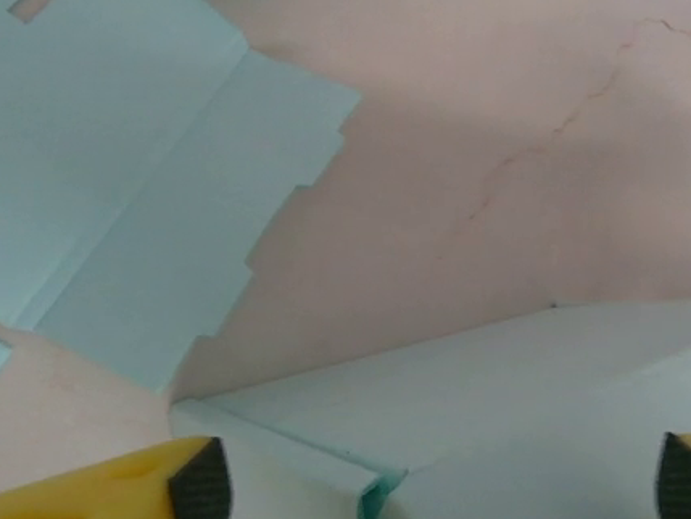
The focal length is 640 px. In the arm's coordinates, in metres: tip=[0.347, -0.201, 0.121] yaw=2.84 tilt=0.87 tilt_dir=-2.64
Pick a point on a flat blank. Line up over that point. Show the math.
Flat blank: at (95, 152)
Spot straight below the gripper: (403, 455)
Offset right in the picture: about -0.032 m
Offset up in the picture: about 0.065 m
Picture right, in the arm's axes = (cos(yaw), sin(yaw)) = (cos(2.84), sin(2.84)) = (-0.955, 0.297)
Picture up, in the arm's axes = (-sin(yaw), cos(yaw)) = (-0.297, -0.955)
Move = offset right * picture right + offset up * picture up = -0.032 * (-0.955, 0.297) + 0.065 * (-0.297, -0.955) = (0.011, -0.072) m
Goal = tip + move = (0.347, -0.201) + (0.011, -0.072) = (0.358, -0.273) m
Distance to move = sqrt(0.011^2 + (-0.072)^2) = 0.073 m
Already lined up (within 0.02 m)? 0.073 >= 0.02, so no
